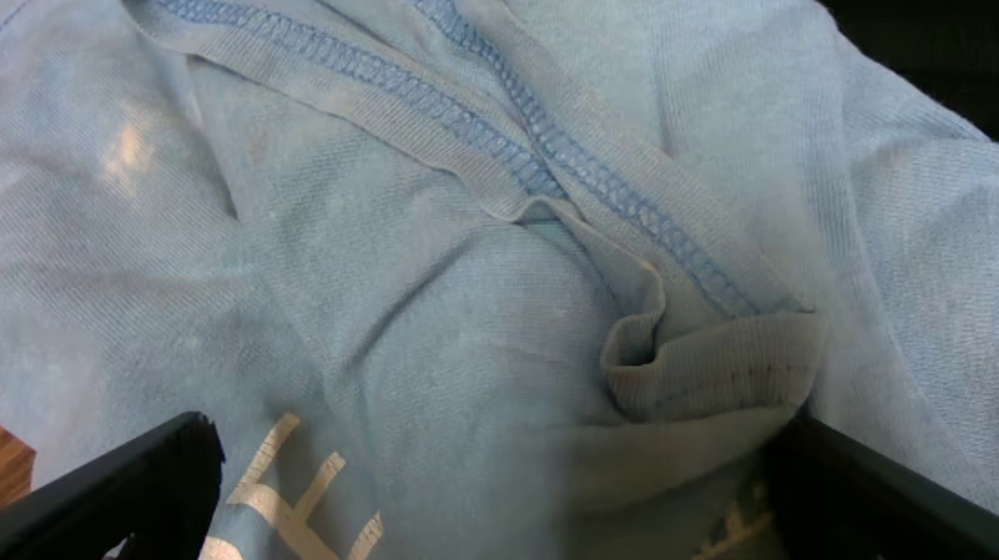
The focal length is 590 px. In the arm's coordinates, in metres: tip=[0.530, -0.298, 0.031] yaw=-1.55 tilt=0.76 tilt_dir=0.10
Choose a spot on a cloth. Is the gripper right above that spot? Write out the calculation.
Cloth: at (445, 189)
Spot straight below the gripper: (496, 445)
Offset right in the picture ≈ -0.010 m
Offset up in the picture ≈ 0.049 m
Picture right, in the arm's axes = (cos(yaw), sin(yaw)) = (cos(-1.55), sin(-1.55)) = (0.021, -1.000)
Picture up, in the arm's axes = (-sin(yaw), cos(yaw)) = (1.000, 0.021)
Move = offset right × picture right + offset up × picture up = -0.010 × (0.021, -1.000) + 0.049 × (1.000, 0.021) = (0.049, 0.011) m
New position = tip + move = (0.530, -0.298) + (0.049, 0.011) = (0.579, -0.287) m
Length of the move = √(0.049² + 0.011²) = 0.050 m
Lined up (within 0.02 m)? 0.050 ≥ 0.02, so no
